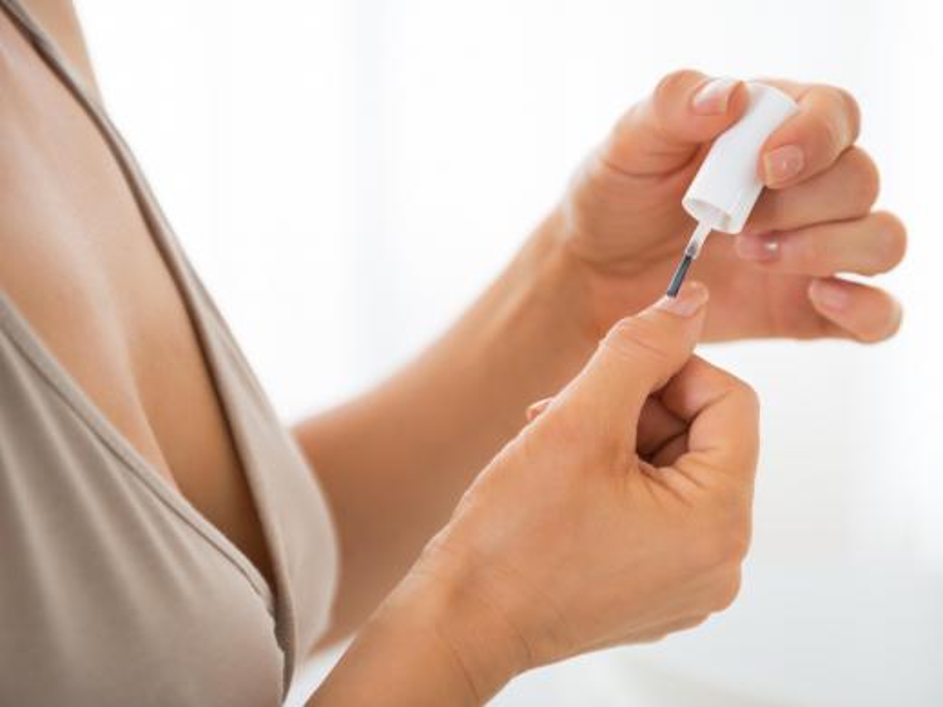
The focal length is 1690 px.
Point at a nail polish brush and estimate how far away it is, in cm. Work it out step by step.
Pixel: (731, 174)
Opposite edges: (670, 296), (775, 89)
Size in pixels = √((775 - 670)² + (296 - 89)²) = 232 px
Physical size ≈ 6.0 cm
Distance = focal length × physical size / size in pixels = 1690 × 6.0 / 232 = 43.7 cm
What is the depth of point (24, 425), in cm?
37.4
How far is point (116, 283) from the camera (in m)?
0.43
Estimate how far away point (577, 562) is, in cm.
39.2
